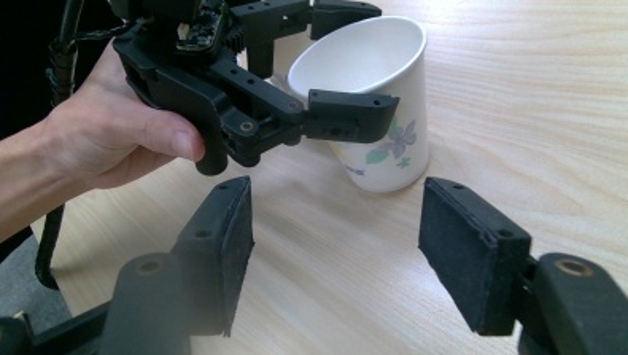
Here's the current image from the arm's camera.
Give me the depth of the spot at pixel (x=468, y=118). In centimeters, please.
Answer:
22.9 cm.
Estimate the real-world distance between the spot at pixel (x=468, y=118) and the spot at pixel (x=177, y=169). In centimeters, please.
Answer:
25.0 cm.
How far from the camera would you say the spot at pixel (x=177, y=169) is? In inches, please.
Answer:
12.7 in.
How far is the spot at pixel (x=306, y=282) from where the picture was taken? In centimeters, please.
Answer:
20.9 cm.
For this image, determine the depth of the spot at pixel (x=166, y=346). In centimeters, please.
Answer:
4.8 cm.
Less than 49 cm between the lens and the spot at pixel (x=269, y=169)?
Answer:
Yes.
